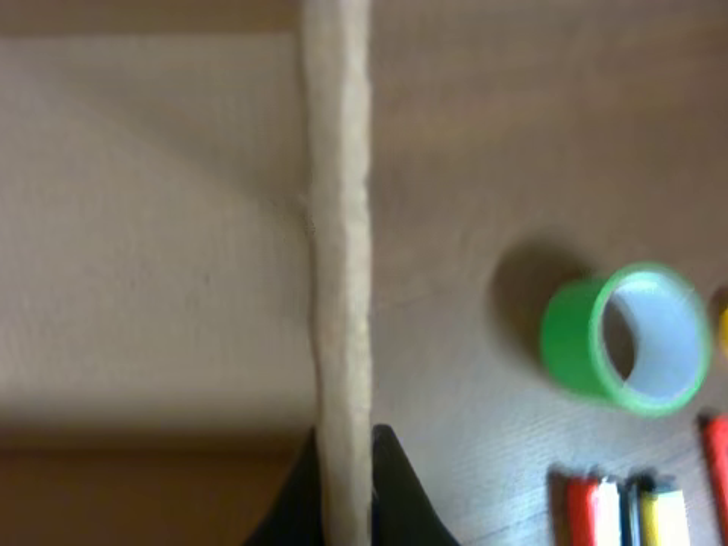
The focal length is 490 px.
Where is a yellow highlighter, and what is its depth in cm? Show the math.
Pixel: (663, 499)
Endpoints: (642, 513), (684, 511)
Span in pixels = sqrt((684 - 642)**2 + (513 - 511)**2) = 42 px
Real span ~ 2.9 cm
Distance = focal length * real span / span in pixels = 490 * 2.9 / 42 = 33.8 cm
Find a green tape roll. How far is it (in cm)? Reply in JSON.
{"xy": [652, 296], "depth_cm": 33.1}
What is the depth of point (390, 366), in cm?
31.3
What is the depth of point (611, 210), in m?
0.379
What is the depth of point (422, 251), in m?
0.333
